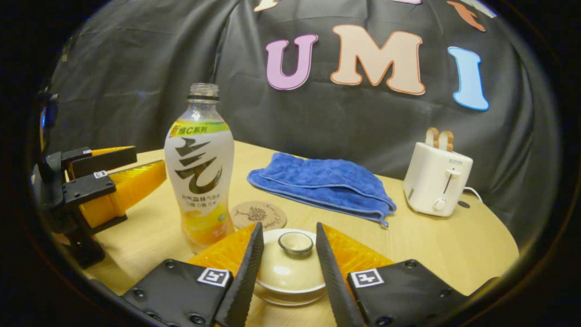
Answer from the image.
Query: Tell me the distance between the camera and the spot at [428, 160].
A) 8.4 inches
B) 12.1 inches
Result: B
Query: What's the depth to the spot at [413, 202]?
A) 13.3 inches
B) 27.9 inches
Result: A
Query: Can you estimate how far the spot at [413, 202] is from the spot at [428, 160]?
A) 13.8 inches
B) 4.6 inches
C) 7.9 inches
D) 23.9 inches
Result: B
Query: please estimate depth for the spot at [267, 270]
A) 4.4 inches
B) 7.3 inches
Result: A
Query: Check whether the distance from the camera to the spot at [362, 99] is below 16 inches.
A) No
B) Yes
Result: A
